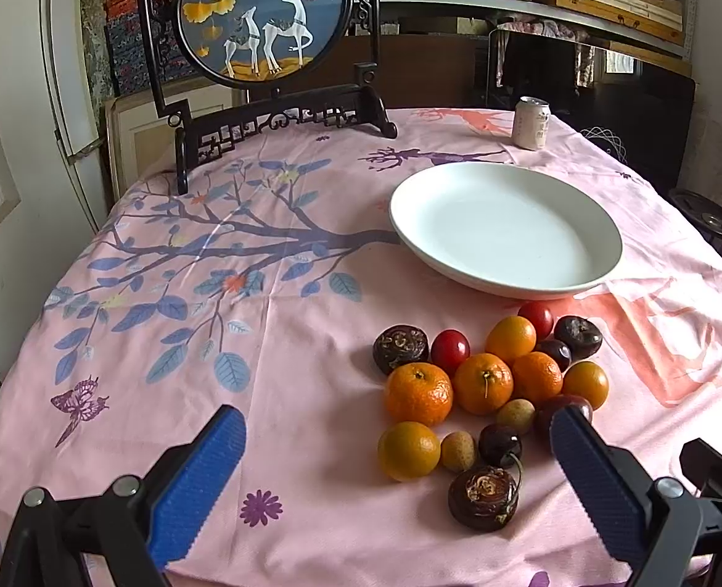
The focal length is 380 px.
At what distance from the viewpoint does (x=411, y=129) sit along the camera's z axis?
67.0cm

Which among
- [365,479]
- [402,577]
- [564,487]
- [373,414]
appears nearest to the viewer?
[402,577]

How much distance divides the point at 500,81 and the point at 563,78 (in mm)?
247

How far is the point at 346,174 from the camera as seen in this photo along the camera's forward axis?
0.51 metres

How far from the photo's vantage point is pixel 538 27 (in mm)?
1048

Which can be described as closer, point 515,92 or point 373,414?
point 373,414

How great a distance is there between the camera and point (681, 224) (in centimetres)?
38.7

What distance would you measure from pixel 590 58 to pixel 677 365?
1.32m

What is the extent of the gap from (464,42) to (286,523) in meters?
1.40

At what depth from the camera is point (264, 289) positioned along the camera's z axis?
345 millimetres

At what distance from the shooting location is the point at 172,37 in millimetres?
435

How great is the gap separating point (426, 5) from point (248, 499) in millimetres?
1529

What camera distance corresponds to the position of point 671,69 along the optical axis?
37.33 inches

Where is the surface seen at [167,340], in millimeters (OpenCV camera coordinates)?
(-175, 41, 307)

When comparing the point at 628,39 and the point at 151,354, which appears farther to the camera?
the point at 628,39

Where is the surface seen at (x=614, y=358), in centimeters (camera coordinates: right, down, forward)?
(20.9, 5.4, 26.1)

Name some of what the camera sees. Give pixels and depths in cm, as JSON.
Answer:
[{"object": "dark wrinkled fruit", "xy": [483, 497], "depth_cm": 17.6}, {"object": "dark stand", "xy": [267, 31], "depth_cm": 49.8}, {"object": "wide white plate", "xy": [504, 231], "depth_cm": 39.0}, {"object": "drink can", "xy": [532, 123], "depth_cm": 56.2}]

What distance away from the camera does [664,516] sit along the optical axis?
48 mm
